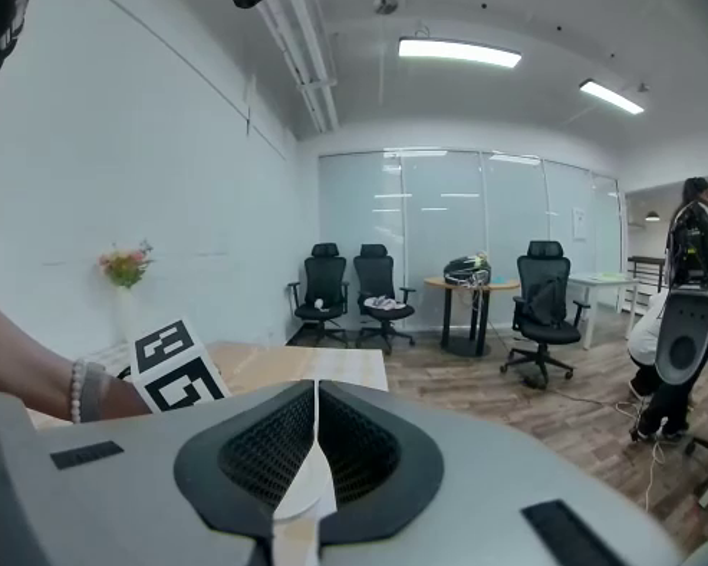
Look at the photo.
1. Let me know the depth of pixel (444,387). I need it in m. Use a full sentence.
The picture puts pixel (444,387) at a depth of 1.54 meters.
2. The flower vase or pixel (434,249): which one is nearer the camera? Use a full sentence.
Of the two, the flower vase and pixel (434,249), the one nearest the camera is the flower vase.
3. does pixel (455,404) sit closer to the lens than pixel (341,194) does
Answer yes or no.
Yes.
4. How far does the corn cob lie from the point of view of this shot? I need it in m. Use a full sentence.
I don't see a corn cob.
